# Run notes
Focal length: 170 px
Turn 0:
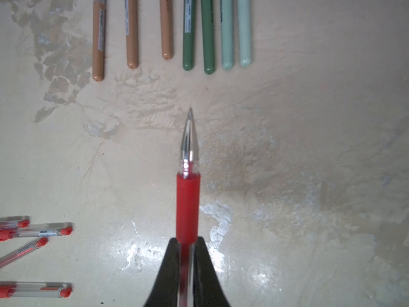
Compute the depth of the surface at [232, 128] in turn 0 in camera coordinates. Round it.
Its depth is about 17 centimeters.
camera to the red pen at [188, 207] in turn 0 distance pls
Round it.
Depth: 8 centimeters.
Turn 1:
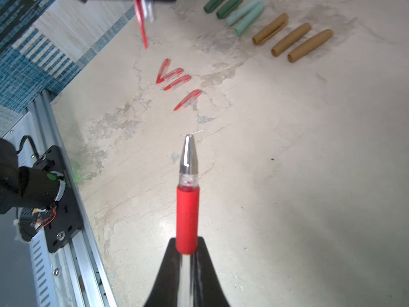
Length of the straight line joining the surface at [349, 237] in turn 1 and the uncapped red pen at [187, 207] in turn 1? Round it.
Looks like 19 centimeters.
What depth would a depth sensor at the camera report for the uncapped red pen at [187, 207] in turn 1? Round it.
It's roughly 7 centimeters from the lens.
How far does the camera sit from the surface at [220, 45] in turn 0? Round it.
About 17 centimeters from the camera.
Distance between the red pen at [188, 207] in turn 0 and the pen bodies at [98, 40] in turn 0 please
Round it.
That's roughly 20 centimeters.
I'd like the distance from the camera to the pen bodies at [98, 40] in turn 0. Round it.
Around 18 centimeters.
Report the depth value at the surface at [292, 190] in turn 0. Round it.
The depth is 16 centimeters.
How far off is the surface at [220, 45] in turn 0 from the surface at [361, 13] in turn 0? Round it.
Around 11 centimeters, point to point.
